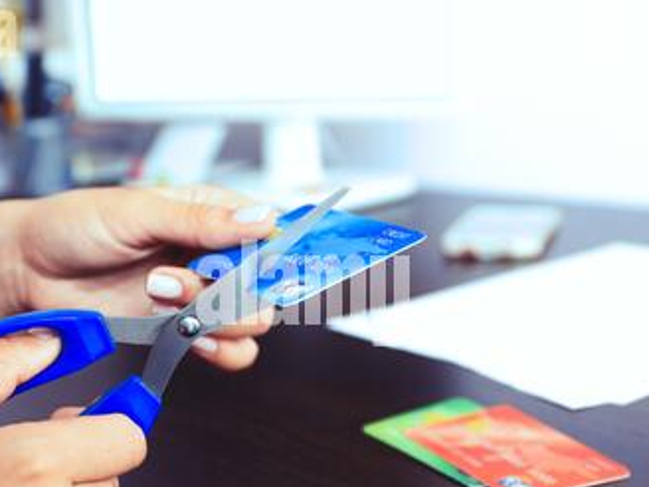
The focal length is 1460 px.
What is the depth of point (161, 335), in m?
0.541
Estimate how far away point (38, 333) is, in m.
0.511
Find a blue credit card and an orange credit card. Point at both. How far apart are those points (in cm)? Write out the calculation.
Blue credit card: at (317, 256), depth ≈ 55.0 cm
Orange credit card: at (517, 454), depth ≈ 54.3 cm
Difference in the image plane ≈ 10.5 cm
Depth difference = 55.0 − 54.3 = 0.7 cm
Straight-line distance = √(difference in the image plane² + depth difference²) = √(10.5² + 0.7²) = 10.5 cm
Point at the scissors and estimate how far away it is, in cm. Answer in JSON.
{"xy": [145, 331], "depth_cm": 54.0}
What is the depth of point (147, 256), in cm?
64.2
